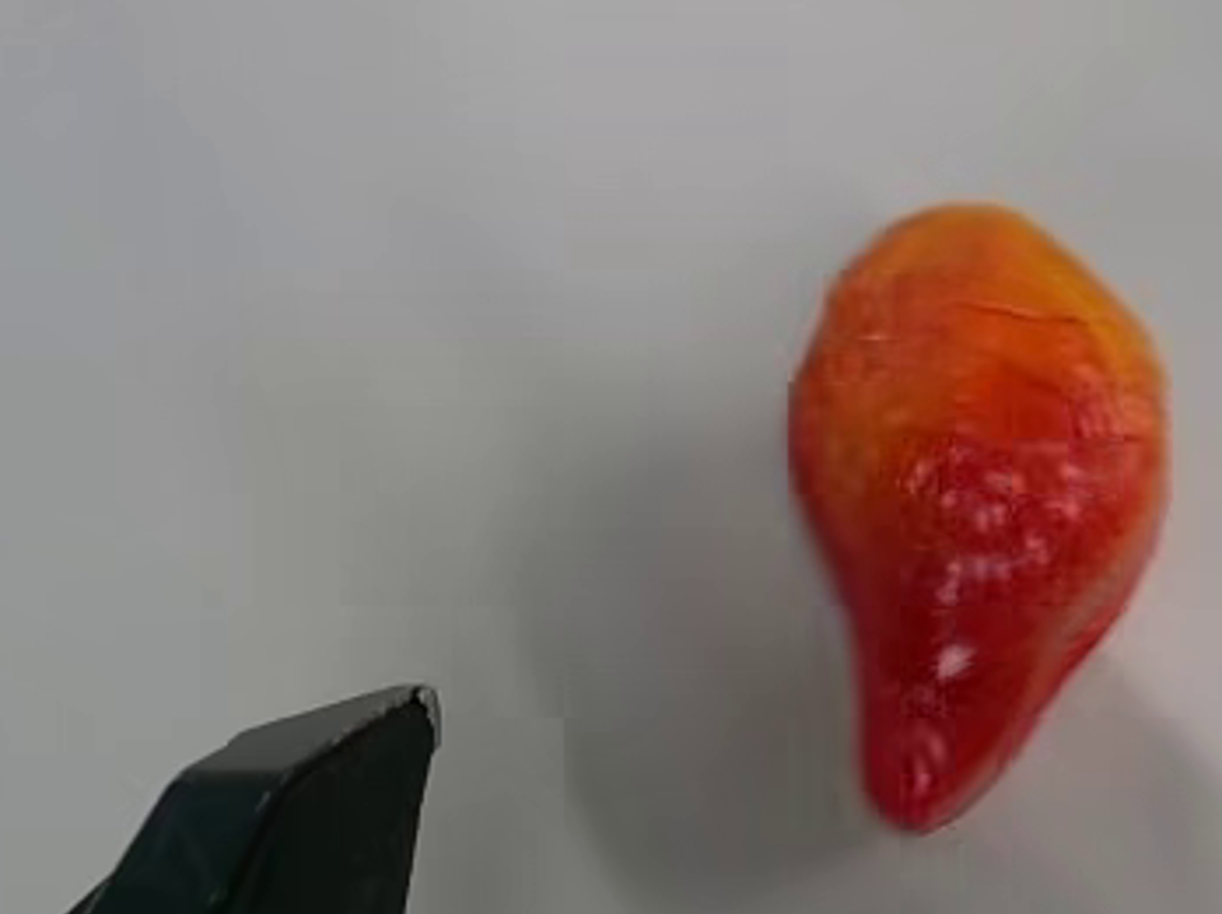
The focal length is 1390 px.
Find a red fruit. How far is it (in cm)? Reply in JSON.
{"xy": [985, 492], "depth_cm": 14.5}
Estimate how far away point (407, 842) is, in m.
0.097
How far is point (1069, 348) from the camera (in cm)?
14.8
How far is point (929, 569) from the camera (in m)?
0.145
